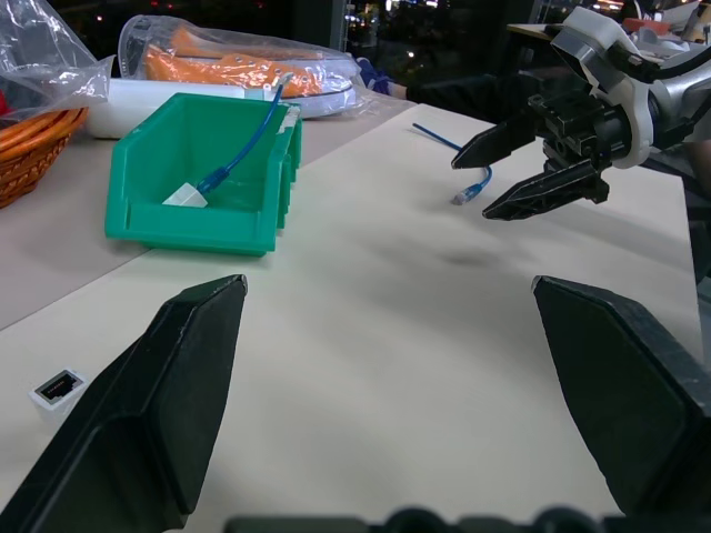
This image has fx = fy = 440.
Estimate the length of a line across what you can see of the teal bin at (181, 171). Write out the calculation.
Real span: about 12.8 cm
Edges: (111, 165), (293, 182)
Apparent span = sqrt((293 - 111)^2 + (182 - 165)^2) = 183 px
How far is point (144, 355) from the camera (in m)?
0.07
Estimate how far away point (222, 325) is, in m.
0.09
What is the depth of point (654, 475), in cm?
6.4
